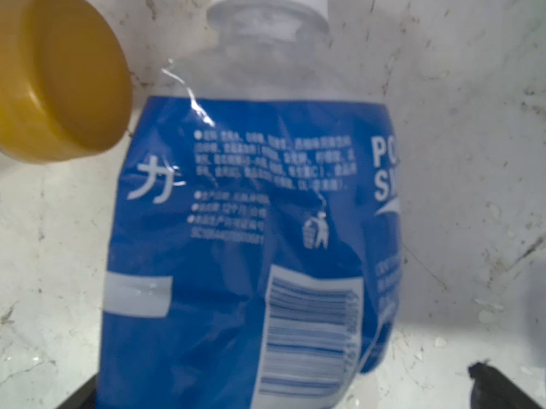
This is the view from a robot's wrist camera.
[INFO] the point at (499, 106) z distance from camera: 120 millimeters
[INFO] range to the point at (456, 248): 129 millimeters
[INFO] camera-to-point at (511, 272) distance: 129 millimeters
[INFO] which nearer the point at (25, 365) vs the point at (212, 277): the point at (212, 277)
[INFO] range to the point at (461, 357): 135 millimeters
